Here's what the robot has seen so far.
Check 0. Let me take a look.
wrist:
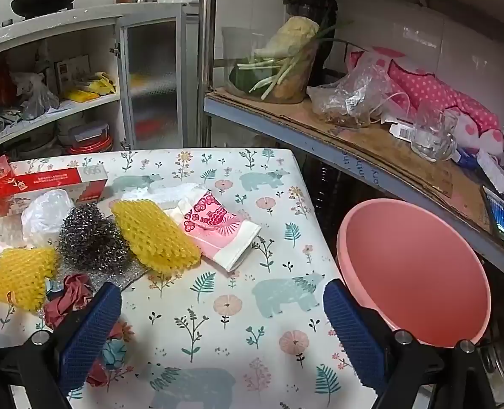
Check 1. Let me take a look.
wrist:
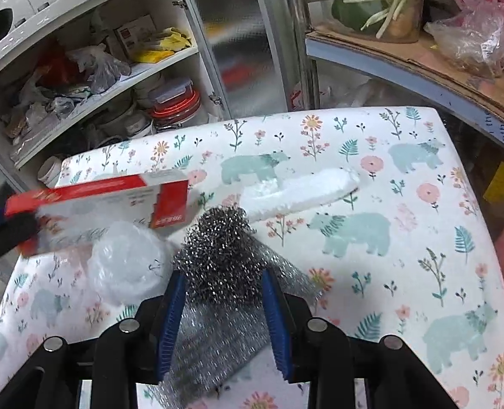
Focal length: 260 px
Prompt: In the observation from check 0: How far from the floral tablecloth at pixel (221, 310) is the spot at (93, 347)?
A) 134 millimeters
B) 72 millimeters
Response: A

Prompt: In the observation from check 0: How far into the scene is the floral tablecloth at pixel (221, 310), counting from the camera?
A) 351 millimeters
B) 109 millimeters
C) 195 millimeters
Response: C

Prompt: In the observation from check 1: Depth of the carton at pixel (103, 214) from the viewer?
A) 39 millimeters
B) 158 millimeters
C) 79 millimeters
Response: B

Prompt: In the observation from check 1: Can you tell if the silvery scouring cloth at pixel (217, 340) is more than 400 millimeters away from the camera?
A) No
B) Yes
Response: A

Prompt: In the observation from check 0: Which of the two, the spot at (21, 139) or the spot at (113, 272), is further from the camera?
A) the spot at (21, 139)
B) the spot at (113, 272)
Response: A

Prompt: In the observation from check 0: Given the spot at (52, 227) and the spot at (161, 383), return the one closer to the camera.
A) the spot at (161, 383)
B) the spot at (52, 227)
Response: A

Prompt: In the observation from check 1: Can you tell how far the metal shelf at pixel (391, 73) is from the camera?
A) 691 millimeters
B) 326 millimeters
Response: B

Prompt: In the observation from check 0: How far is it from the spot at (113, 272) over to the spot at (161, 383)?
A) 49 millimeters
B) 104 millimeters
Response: B

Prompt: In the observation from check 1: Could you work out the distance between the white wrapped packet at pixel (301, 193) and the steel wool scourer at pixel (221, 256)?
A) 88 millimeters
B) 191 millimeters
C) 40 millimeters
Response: A

